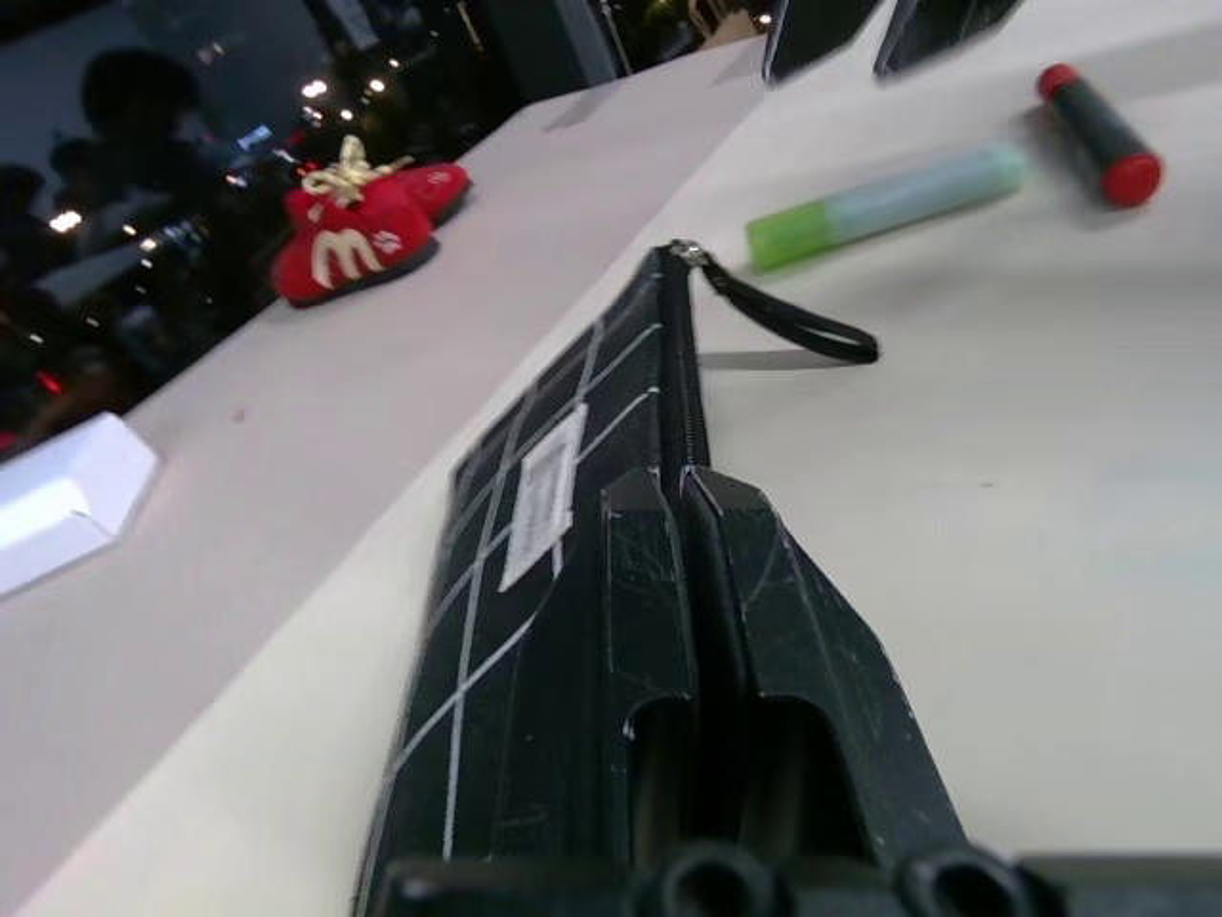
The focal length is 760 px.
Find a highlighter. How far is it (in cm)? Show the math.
Pixel: (884, 201)
Edges: (750, 250), (1024, 161)
Apparent size = √((1024 − 750)² + (250 − 161)²) = 288 px
Real size ≈ 11.0 cm
Depth = focal length × real size / apparent size = 760 × 11.0 / 288 = 29.0 cm
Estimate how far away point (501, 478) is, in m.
0.218
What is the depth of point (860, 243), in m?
0.309
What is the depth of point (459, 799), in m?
0.130
